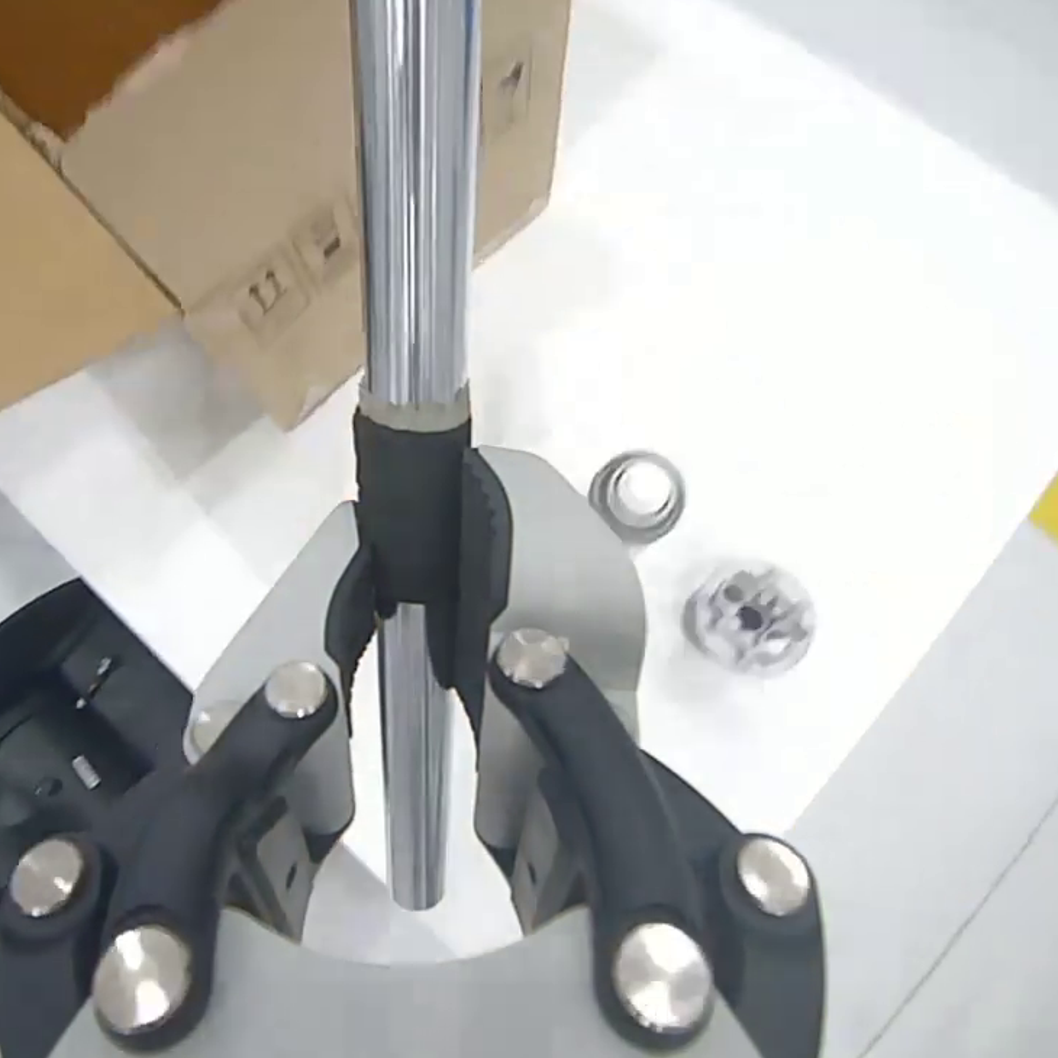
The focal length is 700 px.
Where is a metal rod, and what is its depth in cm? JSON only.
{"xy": [407, 70], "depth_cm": 8.2}
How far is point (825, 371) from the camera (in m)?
0.43
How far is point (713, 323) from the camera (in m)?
0.44
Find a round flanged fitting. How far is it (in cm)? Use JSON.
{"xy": [751, 619], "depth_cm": 34.8}
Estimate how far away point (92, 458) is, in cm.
46.4
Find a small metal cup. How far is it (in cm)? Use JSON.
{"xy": [636, 497], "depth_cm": 32.1}
